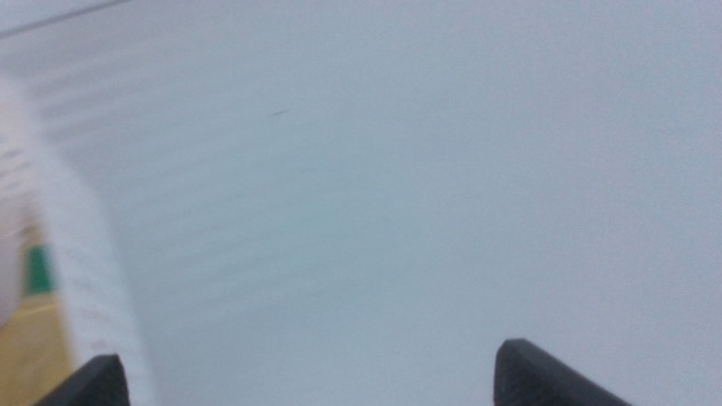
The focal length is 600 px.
How far must I push the gripper forward so the fingertips line up with the yellow juice bottle located at (25, 365)?
Answer:
18.0 centimeters
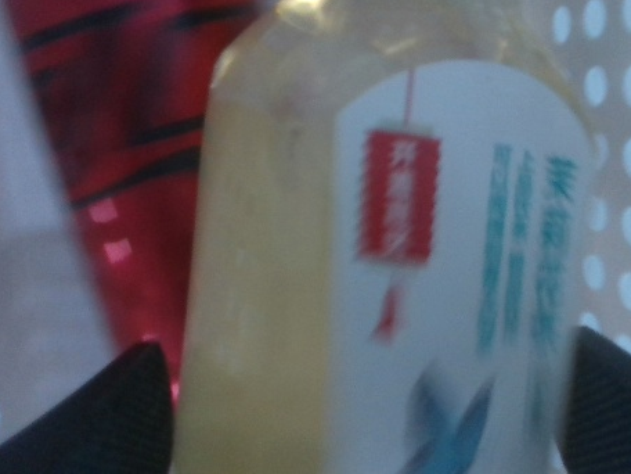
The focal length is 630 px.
How far must I push the gripper forward so the fingertips line up with the red soda can located at (125, 128)?
Answer:
7.2 centimeters
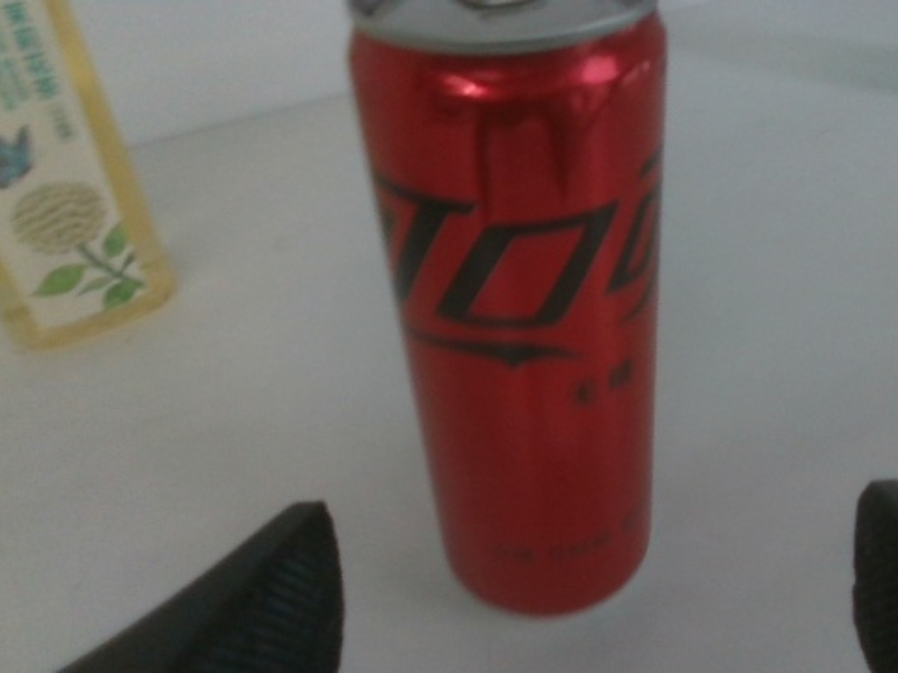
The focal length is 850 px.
How far must I push the gripper forward so the fingertips line up with the can located at (509, 298)?
Answer:
4.6 centimeters
